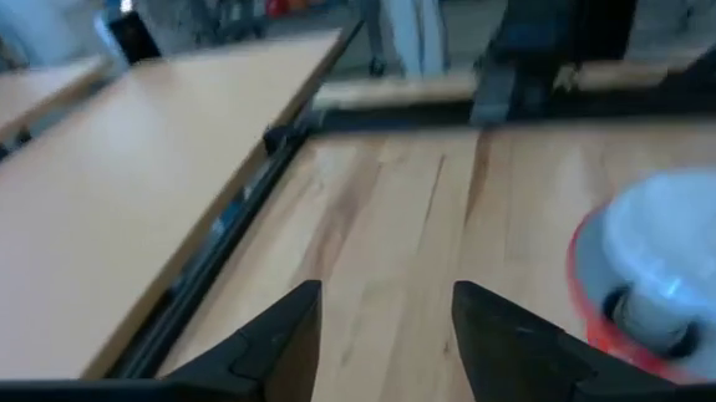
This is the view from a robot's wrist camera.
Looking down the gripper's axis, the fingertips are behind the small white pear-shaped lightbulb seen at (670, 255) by 84 mm.
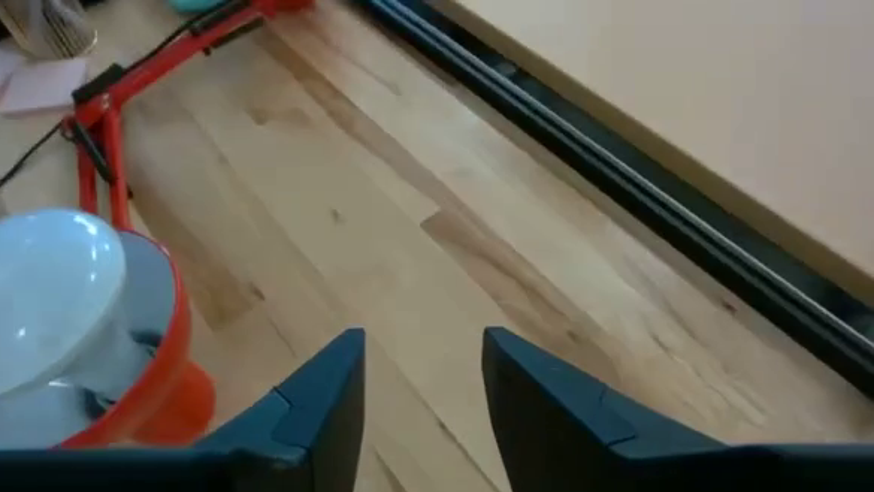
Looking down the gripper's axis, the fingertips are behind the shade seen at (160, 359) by 87 mm.
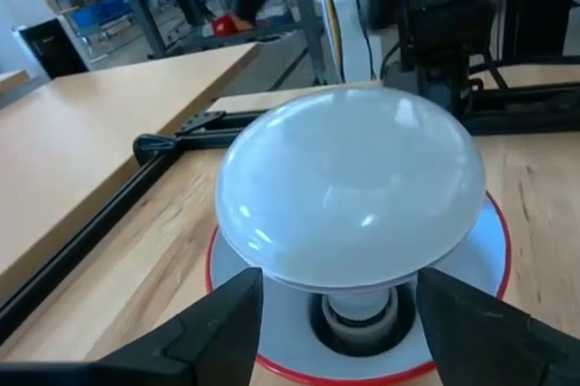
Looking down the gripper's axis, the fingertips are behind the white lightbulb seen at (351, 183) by 22 mm.
